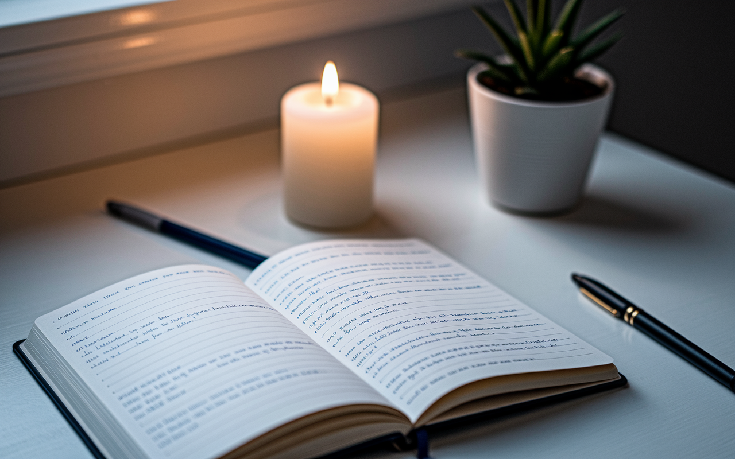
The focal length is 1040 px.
What's the white pillar candle's width?
[a] 64mm [b] 119mm
a

width of the white ceramic pot?
[a] 108mm [b] 60mm [c] 34mm
a

The journal page located at (x=413, y=319) or the white ceramic pot, farther from camera?
[a] the white ceramic pot [b] the journal page
a

Distance from the white pillar candle located at (x=328, y=152) to the navy blue pen located at (x=185, y=234)?
[a] 113mm [b] 178mm
a

Estimate the physical length of the journal page located at (x=413, y=319) from the picture.
[a] 445mm [b] 218mm
b

Compute the norm of the vector from the journal page located at (x=413, y=319) to the white ceramic pot located at (x=536, y=144).
[a] 93mm [b] 193mm
b

